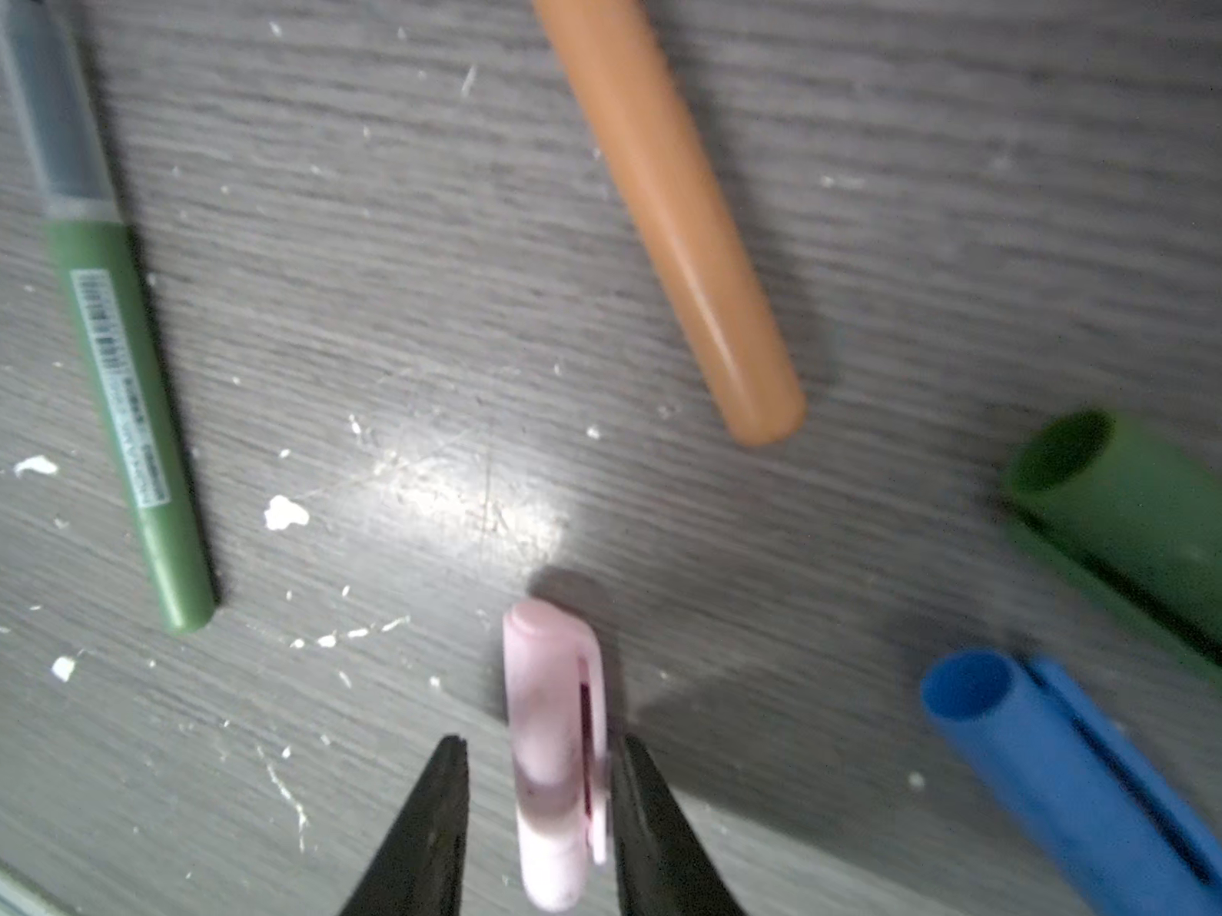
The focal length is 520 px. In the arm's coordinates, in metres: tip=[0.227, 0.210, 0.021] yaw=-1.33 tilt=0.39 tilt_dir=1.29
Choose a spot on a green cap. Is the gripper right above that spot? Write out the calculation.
Green cap: pixel (1137, 523)
Going straight down, the gripper lands at: (536, 760)
Error right in the image ≈ 0.072 m
Error up in the image ≈ 0.052 m
Image right, in the arm's axes = (cos(yaw), sin(yaw)) = (cos(-1.33), sin(-1.33)) = (0.238, -0.971)
Image up, in the arm's axes = (-sin(yaw), cos(yaw)) = (0.971, 0.238)
Move = error right × image right + error up × image up = 0.072 × (0.238, -0.971) + 0.052 × (0.971, 0.238) = (0.068, -0.058) m
New position = tip + move = (0.227, 0.210) + (0.068, -0.058) = (0.295, 0.152) m
Length of the move = √(0.068² + (-0.058)²) = 0.089 m
Lined up (within 0.02 m)? 0.089 ≥ 0.02, so no
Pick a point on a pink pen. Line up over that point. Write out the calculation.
Pink pen: pixel (552, 655)
Going straight down, the gripper lands at: (536, 760)
Error right in the image ≈ 0.003 m
Error up in the image ≈ 0.020 m
Image right, in the arm's axes = (cos(yaw), sin(yaw)) = (cos(-1.33), sin(-1.33)) = (0.238, -0.971)
Image up, in the arm's axes = (-sin(yaw), cos(yaw)) = (0.971, 0.238)
Move = error right × image right + error up × image up = 0.003 × (0.238, -0.971) + 0.020 × (0.971, 0.238) = (0.020, 0.002) m
New position = tip + move = (0.227, 0.210) + (0.020, 0.002) = (0.247, 0.212) m
Length of the move = √(0.020² + 0.002²) = 0.02010 m
Lined up before moving (within 0.02 m)? 0.02010 ≥ 0.02, so no
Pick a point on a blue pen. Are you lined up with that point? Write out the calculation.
Blue pen: pixel (1131, 847)
Going straight down, the gripper lands at: (536, 760)
Error right in the image ≈ 0.082 m
Error up in the image ≈ 0.011 m, after correcting for the viewing angle (in raw pixels, the point is below the landing spot)
Image right, in the arm's axes = (cos(yaw), sin(yaw)) = (cos(-1.33), sin(-1.33)) = (0.238, -0.971)
Image up, in the arm's axes = (-sin(yaw), cos(yaw)) = (0.971, 0.238)
Move = error right × image right + error up × image up = 0.082 × (0.238, -0.971) + 0.011 × (0.971, 0.238) = (0.030, -0.077) m
New position = tip + move = (0.227, 0.210) + (0.030, -0.077) = (0.257, 0.133) m
Length of the move = √(0.030² + (-0.077)²) = 0.083 m
Lined up (within 0.02 m)? 0.083 ≥ 0.02, so no
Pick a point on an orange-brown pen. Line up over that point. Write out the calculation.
Orange-brown pen: pixel (603, 40)
Going straight down, the gripper lands at: (536, 760)
Error right in the image ≈ 0.011 m
Error up in the image ≈ 0.102 m
Image right, in the arm's axes = (cos(yaw), sin(yaw)) = (cos(-1.33), sin(-1.33)) = (0.238, -0.971)
Image up, in the arm's axes = (-sin(yaw), cos(yaw)) = (0.971, 0.238)
Move = error right × image right + error up × image up = 0.011 × (0.238, -0.971) + 0.102 × (0.971, 0.238) = (0.102, 0.014) m
New position = tip + move = (0.227, 0.210) + (0.102, 0.014) = (0.329, 0.224) m
Length of the move = √(0.102² + 0.014²) = 0.103 m
Lined up before moving (within 0.02 m)? 0.103 ≥ 0.02, so no
